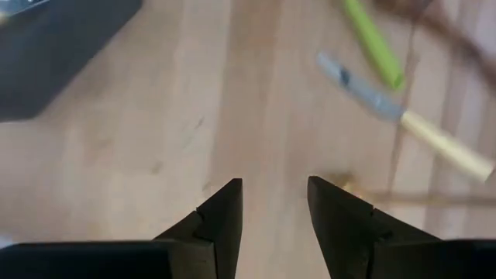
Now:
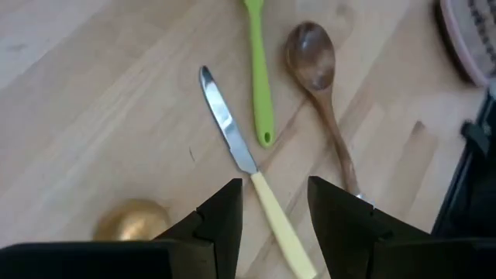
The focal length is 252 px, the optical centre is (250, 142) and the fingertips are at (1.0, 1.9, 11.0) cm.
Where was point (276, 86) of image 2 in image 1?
[381, 27]
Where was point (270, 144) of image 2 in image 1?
[402, 85]
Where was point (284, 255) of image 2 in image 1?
[456, 166]
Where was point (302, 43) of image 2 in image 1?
out of view
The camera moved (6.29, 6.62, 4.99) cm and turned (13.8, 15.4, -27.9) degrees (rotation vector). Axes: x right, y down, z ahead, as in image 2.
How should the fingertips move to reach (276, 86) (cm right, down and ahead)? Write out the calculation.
Same point in image 1: (381, 27)
Lens distortion: small
Corrected for the turn = (381, 27) rotated by (-13.8, -15.4, 27.9) degrees = (320, 148)
Parallax in y = 148 − 86 = 62 px
Pixels from centre = 148 − 142 = 6 px
Depth = (focal length × move down − pixels from centre × move ahead) ÷ parallax = (252 × 6.62 − 6 × 4.99) ÷ 62 = (1668.24 − 29.94) ÷ 62 = 1638.3 ÷ 62 = 26.4 cm
Right of the camera = (x − centre x) × depth ÷ focal length = (276 − 250) × 26.4 ÷ 252 = 2.7 cm
Down from the camera = (y − centre y) × depth ÷ focal length = (86 − 142) × 26.4 ÷ 252 = -5.9 cm
From the fingertips = (right, down, depth) − fingertips = (2.7, -5.9, 26.4) − (1.0, 1.9, 11.0) = (1.7, -7.8, 15.4) cm
Would the fingertips close on that exact spot? no
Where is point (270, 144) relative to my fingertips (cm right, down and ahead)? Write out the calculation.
Same point in image 1: (402, 85)
Lens distortion: small
Corrected for the turn = (402, 85) rotated by (-13.8, -15.4, 27.9) degrees = (317, 201)
Parallax in y = 201 − 144 = 57 px
Pixels from centre = 201 − 142 = 59 px
Depth = (focal length × move down − pixels from centre × move ahead) ÷ parallax = (252 × 6.62 − 59 × 4.99) ÷ 57 = (1668.24 − 294.41) ÷ 57 = 1373.83 ÷ 57 = 24.1 cm
Right of the camera = (x − centre x) × depth ÷ focal length = (270 − 250) × 24.1 ÷ 252 = 1.9 cm
Down from the camera = (y − centre y) × depth ÷ focal length = (144 − 142) × 24.1 ÷ 252 = 0.2 cm
From the fingertips = (right, down, depth) − fingertips = (1.9, 0.2, 24.1) − (1.0, 1.9, 11.0) = (0.9, -1.7, 13.1) cm
Would the fingertips close on that exact spot? no
